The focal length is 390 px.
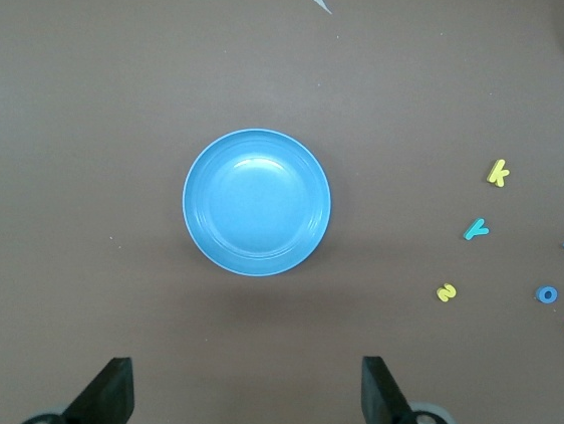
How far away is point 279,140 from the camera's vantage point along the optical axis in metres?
0.516

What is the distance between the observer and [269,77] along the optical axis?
523mm

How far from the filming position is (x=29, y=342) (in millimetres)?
569

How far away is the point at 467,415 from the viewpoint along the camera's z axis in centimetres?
58.4

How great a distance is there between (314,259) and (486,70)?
34.2 cm

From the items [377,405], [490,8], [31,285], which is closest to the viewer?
[377,405]

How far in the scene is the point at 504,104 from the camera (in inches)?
20.78

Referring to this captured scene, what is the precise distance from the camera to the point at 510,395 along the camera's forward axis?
1.903 ft

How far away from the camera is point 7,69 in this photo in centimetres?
52.1

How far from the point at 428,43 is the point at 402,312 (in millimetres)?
371

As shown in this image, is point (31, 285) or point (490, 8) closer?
point (490, 8)

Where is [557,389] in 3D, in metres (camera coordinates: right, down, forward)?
(0.410, 0.264, 0.579)

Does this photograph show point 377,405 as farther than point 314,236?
No

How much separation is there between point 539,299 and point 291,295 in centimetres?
35.7

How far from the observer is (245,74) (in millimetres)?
523

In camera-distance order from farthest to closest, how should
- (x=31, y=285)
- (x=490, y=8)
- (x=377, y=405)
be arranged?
1. (x=31, y=285)
2. (x=490, y=8)
3. (x=377, y=405)

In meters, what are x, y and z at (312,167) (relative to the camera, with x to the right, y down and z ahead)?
(0.040, -0.059, 0.520)

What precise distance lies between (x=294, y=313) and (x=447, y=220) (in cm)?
25.3

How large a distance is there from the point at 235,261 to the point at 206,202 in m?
0.091

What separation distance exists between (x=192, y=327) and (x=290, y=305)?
14.8 centimetres

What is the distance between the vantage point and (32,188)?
1.775 ft

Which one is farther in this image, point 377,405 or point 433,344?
point 433,344

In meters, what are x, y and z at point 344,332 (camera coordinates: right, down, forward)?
(0.092, 0.175, 0.567)
